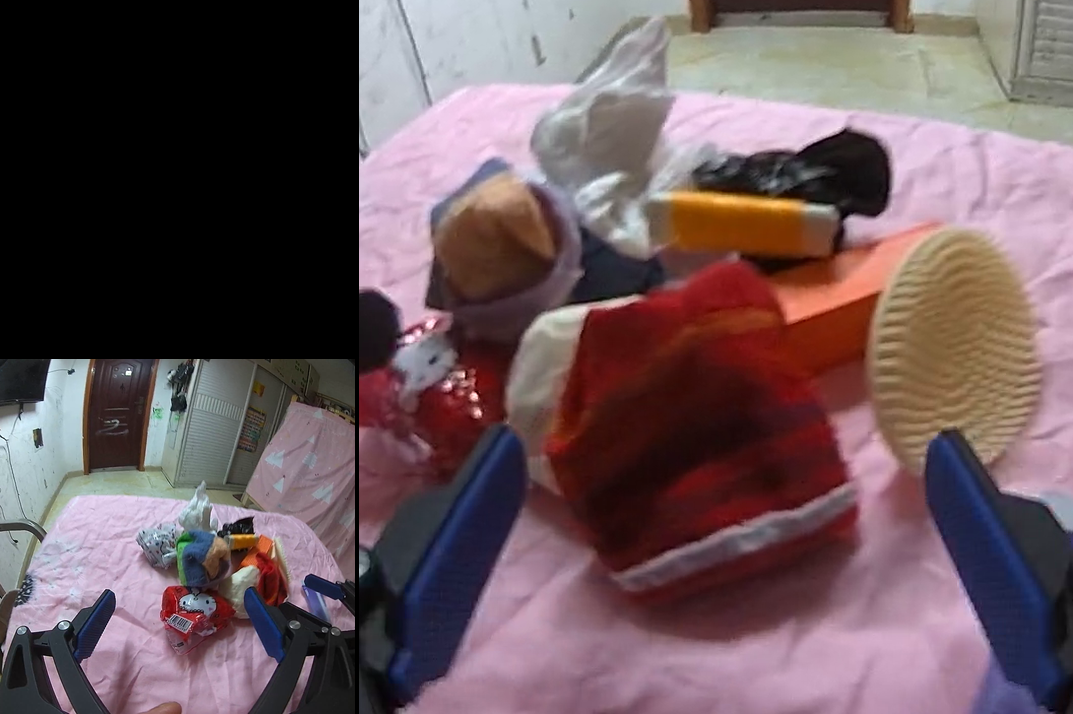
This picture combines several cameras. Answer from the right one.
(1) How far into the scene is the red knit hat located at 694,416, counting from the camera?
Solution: 13.7 cm
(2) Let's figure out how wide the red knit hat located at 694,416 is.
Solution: 6.6 cm
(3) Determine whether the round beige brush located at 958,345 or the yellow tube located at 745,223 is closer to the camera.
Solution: the round beige brush
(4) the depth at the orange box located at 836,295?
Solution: 18.1 cm
